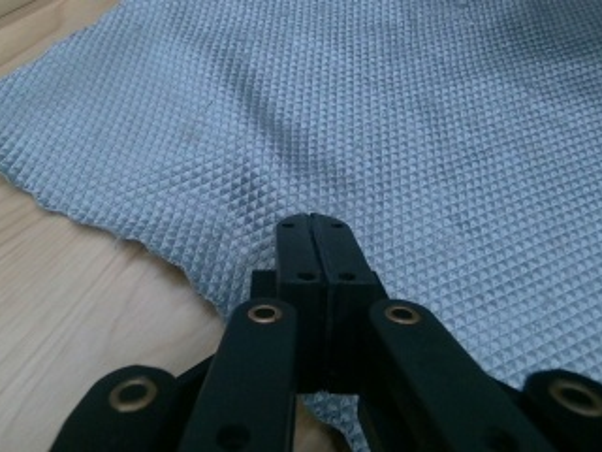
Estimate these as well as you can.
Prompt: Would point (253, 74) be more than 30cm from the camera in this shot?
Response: nope

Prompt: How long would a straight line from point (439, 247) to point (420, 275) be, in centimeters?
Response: 1.0cm

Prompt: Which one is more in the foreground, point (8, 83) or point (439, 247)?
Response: The nearer one is point (439, 247).

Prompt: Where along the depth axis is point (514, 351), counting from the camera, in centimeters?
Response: Estimated at 9.3cm.

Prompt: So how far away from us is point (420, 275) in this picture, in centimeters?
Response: Looks like 9.9cm.

